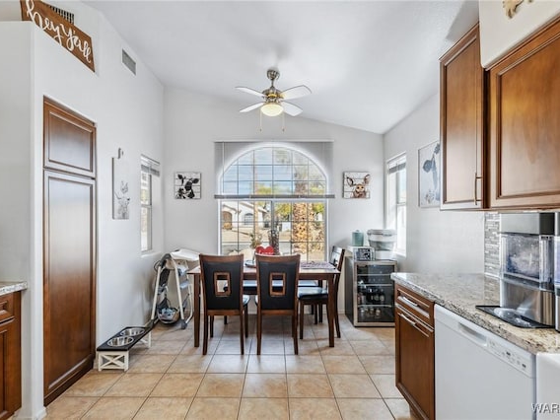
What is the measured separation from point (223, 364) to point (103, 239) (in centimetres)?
163

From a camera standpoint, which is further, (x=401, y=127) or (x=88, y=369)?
(x=401, y=127)

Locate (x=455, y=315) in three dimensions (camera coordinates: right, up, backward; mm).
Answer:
(856, -517, -1633)

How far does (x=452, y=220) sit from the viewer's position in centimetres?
300

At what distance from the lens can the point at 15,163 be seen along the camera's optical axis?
215 cm

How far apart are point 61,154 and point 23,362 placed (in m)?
1.47

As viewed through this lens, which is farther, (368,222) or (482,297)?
(368,222)

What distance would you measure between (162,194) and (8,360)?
9.70 ft

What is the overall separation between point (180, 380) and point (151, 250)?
2142 millimetres

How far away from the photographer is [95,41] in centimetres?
304

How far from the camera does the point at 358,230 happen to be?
15.8 feet

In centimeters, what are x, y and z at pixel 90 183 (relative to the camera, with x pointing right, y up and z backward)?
(-169, 23, -289)

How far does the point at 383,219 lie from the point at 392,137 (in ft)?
3.82

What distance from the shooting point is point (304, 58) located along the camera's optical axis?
3078mm

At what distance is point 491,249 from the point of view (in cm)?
243

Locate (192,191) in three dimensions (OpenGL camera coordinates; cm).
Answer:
(-128, 27, -479)

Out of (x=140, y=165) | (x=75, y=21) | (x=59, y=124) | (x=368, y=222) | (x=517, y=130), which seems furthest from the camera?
(x=368, y=222)

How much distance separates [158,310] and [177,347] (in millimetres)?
983

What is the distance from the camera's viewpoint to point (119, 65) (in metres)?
3.47

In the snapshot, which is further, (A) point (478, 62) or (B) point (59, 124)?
(B) point (59, 124)

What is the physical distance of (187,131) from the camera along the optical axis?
4808 millimetres

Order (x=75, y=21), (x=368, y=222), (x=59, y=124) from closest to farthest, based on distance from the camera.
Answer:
(x=59, y=124) < (x=75, y=21) < (x=368, y=222)

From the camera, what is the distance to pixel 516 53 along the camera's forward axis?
1526mm
